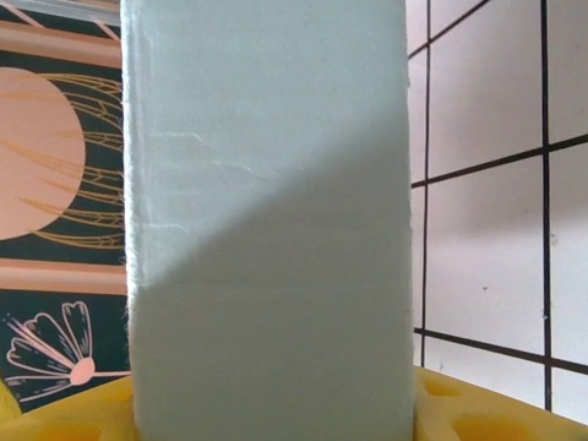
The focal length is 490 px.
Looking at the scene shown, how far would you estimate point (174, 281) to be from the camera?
67mm

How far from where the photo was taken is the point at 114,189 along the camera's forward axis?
72.5cm

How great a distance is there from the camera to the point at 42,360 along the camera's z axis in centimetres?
67.3

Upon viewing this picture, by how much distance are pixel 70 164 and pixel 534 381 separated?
26.48 inches

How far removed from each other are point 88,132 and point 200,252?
73.2 cm

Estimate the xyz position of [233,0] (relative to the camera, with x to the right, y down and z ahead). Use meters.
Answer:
(-0.008, -0.030, 0.066)

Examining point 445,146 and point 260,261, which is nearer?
point 260,261

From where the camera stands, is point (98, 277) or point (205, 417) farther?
point (98, 277)

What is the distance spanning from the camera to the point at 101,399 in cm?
7.6

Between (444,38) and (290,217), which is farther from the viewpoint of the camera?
(444,38)

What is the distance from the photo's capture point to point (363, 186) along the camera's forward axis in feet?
0.22

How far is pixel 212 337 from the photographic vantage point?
0.07 meters

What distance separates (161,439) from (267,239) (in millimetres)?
32

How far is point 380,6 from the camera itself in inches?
2.62

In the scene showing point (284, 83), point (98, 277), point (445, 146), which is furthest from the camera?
point (98, 277)

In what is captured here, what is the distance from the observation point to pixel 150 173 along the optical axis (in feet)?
0.22

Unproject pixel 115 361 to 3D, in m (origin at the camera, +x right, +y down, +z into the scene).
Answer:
(-0.264, 0.210, 0.703)

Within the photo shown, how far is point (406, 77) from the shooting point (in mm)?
68

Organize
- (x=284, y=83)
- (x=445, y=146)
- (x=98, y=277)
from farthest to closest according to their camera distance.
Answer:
(x=98, y=277) > (x=445, y=146) > (x=284, y=83)

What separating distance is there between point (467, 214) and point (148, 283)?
0.26 meters

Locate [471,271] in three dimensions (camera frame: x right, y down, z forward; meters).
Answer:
(0.102, 0.029, 0.285)

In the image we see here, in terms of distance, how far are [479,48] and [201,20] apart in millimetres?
269

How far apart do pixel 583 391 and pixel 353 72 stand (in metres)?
0.21
